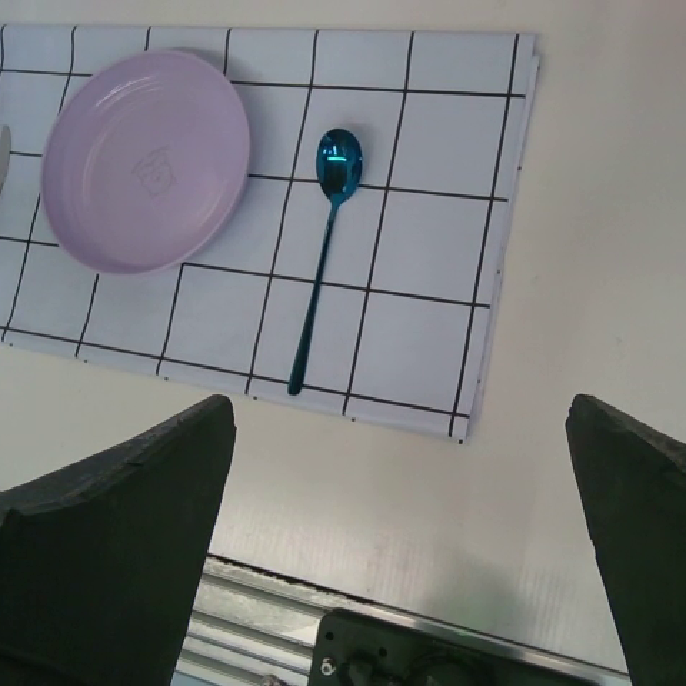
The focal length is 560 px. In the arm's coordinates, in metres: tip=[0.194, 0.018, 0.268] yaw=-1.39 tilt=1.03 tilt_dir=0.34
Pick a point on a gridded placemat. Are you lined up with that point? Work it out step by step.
Gridded placemat: pixel (435, 103)
Where the gripper would land if it went straight down: (491, 407)
Error right in the picture ~ -0.041 m
Error up in the picture ~ 0.238 m
Picture right, in the arm's axes = (cos(yaw), sin(yaw)) = (cos(-1.39), sin(-1.39)) = (0.180, -0.984)
Picture up, in the arm's axes = (-sin(yaw), cos(yaw)) = (0.984, 0.180)
Move = error right * picture right + error up * picture up = -0.041 * (0.180, -0.984) + 0.238 * (0.984, 0.180) = (0.227, 0.083) m
Goal = tip + move = (0.194, 0.018) + (0.227, 0.083) = (0.421, 0.101) m
Distance to move = sqrt(0.227**2 + 0.083**2) = 0.242 m
Lined up (within 0.02 m)? 0.242 >= 0.02, so no
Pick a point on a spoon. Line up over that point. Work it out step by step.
Spoon: pixel (339, 157)
Where the gripper would land if it went straight down: (491, 407)
Error right in the picture ~ -0.108 m
Error up in the picture ~ 0.187 m
Picture right, in the arm's axes = (cos(yaw), sin(yaw)) = (cos(-1.39), sin(-1.39)) = (0.180, -0.984)
Picture up, in the arm's axes = (-sin(yaw), cos(yaw)) = (0.984, 0.180)
Move = error right * picture right + error up * picture up = -0.108 * (0.180, -0.984) + 0.187 * (0.984, 0.180) = (0.165, 0.140) m
Goal = tip + move = (0.194, 0.018) + (0.165, 0.140) = (0.359, 0.158) m
Distance to move = sqrt(0.165**2 + 0.140**2) = 0.216 m
Lined up to begin with (within 0.02 m)? 0.216 >= 0.02, so no
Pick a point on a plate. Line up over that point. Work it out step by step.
Plate: pixel (146, 160)
Where the gripper would land if it went straight down: (491, 407)
Error right in the picture ~ -0.296 m
Error up in the picture ~ 0.214 m
Picture right, in the arm's axes = (cos(yaw), sin(yaw)) = (cos(-1.39), sin(-1.39)) = (0.180, -0.984)
Picture up, in the arm's axes = (-sin(yaw), cos(yaw)) = (0.984, 0.180)
Move = error right * picture right + error up * picture up = -0.296 * (0.180, -0.984) + 0.214 * (0.984, 0.180) = (0.157, 0.330) m
Goal = tip + move = (0.194, 0.018) + (0.157, 0.330) = (0.351, 0.348) m
Distance to move = sqrt(0.157**2 + 0.330**2) = 0.365 m
Lined up to begin with (within 0.02 m)? 0.365 >= 0.02, so no
